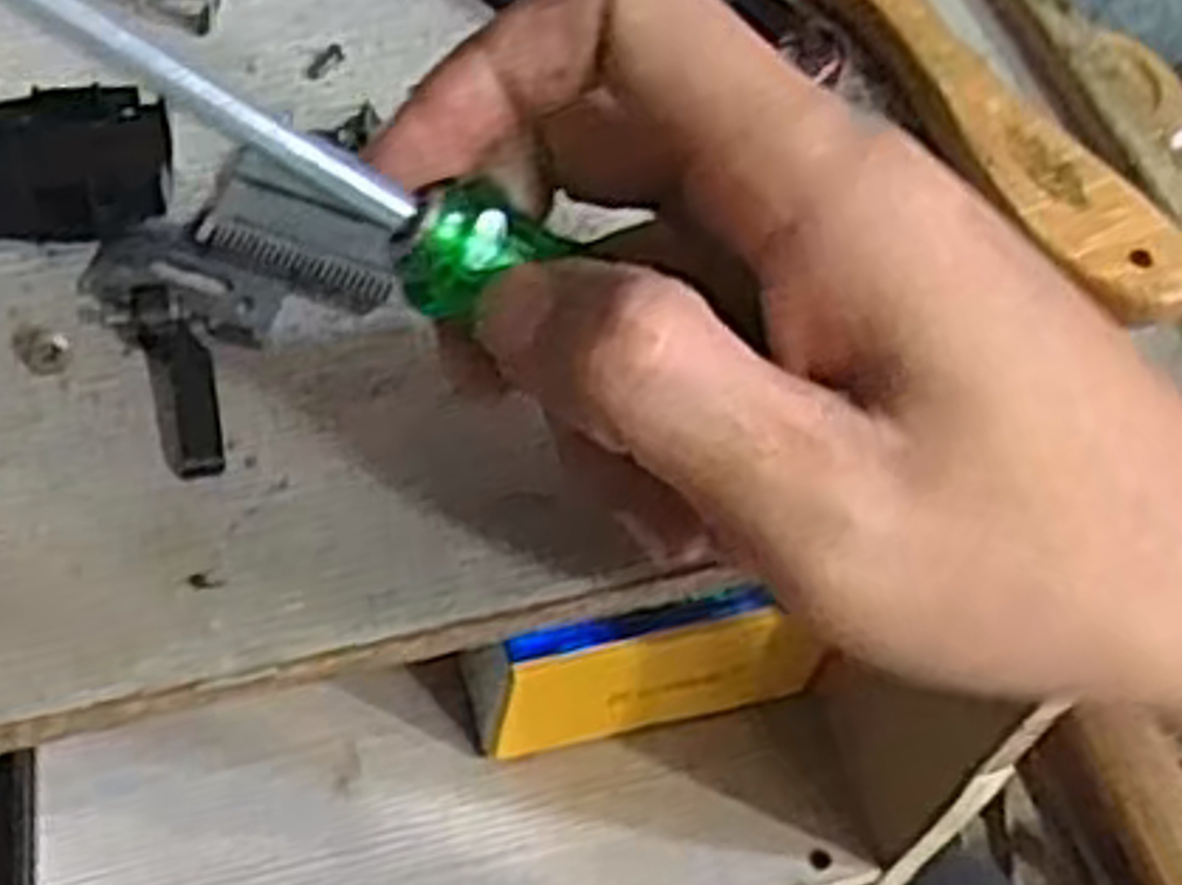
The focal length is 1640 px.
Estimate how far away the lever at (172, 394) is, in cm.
32.6
